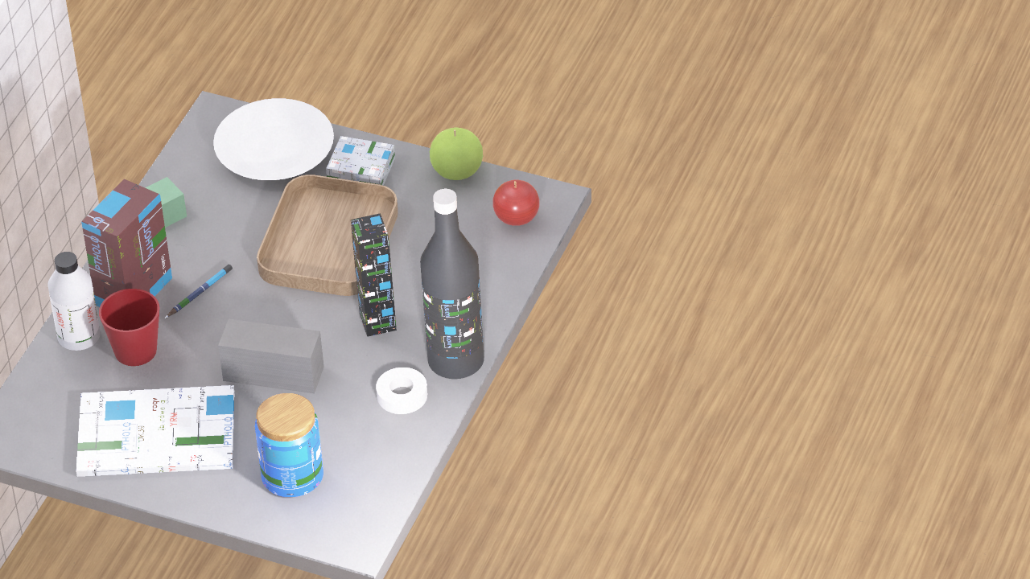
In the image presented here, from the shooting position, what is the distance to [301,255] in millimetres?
5022

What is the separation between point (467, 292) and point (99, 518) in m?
1.104

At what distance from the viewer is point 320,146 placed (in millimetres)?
5160

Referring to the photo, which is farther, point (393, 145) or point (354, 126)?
point (354, 126)

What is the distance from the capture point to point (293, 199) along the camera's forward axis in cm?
510.1

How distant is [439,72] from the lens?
20.714 feet

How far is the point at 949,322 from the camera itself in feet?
19.177

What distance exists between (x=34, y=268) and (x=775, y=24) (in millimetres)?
1584

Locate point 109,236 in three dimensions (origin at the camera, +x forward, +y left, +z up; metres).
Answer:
(4.841, 0.540, 0.071)

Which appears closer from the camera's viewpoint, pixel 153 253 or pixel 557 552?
pixel 153 253

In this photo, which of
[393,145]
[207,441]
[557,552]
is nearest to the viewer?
[207,441]

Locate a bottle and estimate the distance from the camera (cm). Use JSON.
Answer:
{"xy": [451, 295], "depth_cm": 473.7}

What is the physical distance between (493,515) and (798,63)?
1150mm

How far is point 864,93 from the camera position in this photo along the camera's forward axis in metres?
6.237

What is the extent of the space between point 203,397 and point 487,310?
0.408 m

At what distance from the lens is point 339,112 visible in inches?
246.06

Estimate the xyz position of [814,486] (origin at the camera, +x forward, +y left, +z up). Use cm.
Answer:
(560.8, -46.3, -30.5)

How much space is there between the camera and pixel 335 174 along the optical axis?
511.2 centimetres

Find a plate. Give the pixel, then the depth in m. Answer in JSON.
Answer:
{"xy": [273, 139], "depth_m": 5.188}
